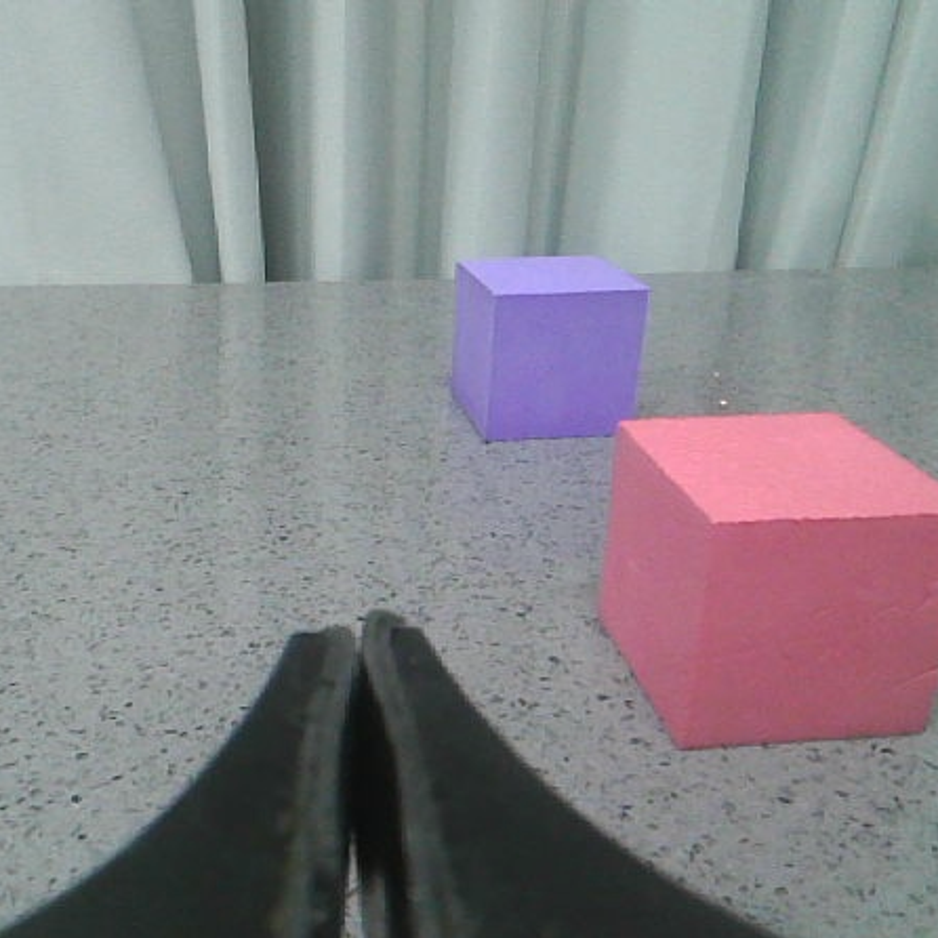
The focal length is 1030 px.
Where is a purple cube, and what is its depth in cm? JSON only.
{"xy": [549, 343], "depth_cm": 39.3}
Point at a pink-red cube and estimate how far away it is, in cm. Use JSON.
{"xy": [781, 573], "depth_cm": 22.2}
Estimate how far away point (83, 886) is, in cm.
6.7
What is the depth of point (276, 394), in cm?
45.6
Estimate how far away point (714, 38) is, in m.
0.618
